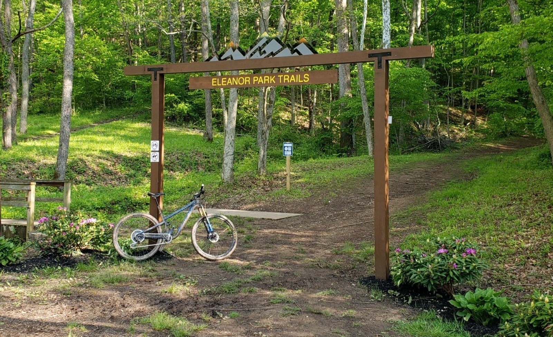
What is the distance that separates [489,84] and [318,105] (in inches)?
656

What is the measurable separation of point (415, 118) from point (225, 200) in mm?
9502

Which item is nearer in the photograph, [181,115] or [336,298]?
[336,298]

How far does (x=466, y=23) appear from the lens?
27344 mm

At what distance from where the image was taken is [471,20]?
26.8 meters

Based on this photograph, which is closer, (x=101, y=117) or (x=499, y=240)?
(x=499, y=240)

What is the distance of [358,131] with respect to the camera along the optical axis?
21547 millimetres

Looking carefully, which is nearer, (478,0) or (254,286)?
(254,286)

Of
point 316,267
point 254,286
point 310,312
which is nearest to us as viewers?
point 310,312

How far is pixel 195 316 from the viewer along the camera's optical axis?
12.9 ft

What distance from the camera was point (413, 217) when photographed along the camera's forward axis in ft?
27.7

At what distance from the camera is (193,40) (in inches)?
1257

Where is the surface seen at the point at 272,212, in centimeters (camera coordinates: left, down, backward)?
(9, 110, -1046)

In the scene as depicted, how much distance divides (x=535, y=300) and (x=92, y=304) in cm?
411

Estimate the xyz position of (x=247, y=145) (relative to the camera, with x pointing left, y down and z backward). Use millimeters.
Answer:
(1401, -1126, -20297)

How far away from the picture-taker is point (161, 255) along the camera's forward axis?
20.3 feet

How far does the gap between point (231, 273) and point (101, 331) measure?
2.09 metres

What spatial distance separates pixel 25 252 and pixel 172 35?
71.7 feet

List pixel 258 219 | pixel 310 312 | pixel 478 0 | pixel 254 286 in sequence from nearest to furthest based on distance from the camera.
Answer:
pixel 310 312, pixel 254 286, pixel 258 219, pixel 478 0

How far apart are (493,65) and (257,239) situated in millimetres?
7148

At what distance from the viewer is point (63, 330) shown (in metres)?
3.47

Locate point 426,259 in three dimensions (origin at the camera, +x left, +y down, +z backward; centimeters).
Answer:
(-166, 101, -465)

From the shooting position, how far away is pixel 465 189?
10.0 metres
